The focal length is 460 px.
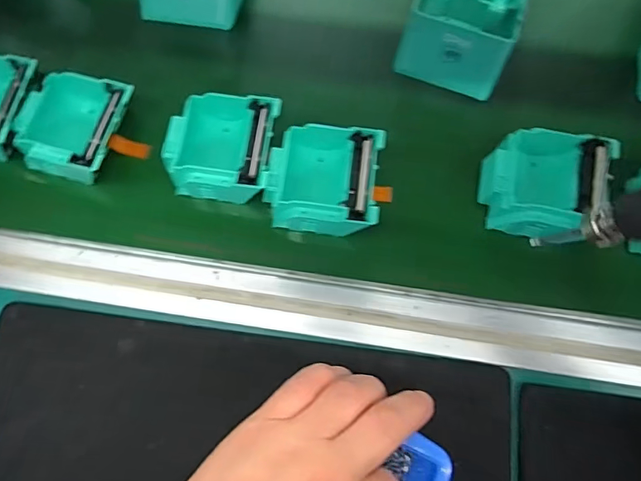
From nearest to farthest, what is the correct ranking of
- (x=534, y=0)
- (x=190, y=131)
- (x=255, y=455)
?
(x=255, y=455) < (x=190, y=131) < (x=534, y=0)

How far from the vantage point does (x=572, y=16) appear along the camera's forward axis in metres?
0.430

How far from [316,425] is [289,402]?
17mm

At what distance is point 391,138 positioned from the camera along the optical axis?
0.393m

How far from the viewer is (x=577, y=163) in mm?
347

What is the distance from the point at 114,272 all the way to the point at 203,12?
222mm

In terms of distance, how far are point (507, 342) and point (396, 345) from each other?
0.074 metres

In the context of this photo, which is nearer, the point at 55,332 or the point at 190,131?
the point at 55,332

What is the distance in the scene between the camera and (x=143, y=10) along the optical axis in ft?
1.206

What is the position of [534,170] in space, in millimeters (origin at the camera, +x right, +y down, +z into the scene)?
(162, -54, 363)

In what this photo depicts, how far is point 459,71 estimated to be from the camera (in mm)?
356

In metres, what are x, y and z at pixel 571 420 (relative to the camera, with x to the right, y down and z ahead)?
(0.158, 0.114, 0.307)

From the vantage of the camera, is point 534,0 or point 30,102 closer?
point 30,102

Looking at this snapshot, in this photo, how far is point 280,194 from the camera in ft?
1.067

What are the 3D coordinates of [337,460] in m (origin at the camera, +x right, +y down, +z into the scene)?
(0.007, 0.102, 0.219)

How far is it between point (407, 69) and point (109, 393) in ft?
1.054

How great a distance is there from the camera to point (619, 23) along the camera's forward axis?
42.4cm

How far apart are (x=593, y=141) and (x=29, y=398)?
16.72 inches

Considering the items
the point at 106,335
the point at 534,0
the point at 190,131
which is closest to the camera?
the point at 106,335

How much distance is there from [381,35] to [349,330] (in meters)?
0.263

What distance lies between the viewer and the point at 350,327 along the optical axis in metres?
0.329

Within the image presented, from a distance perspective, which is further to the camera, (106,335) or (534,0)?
(534,0)

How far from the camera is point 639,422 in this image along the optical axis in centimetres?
29.3
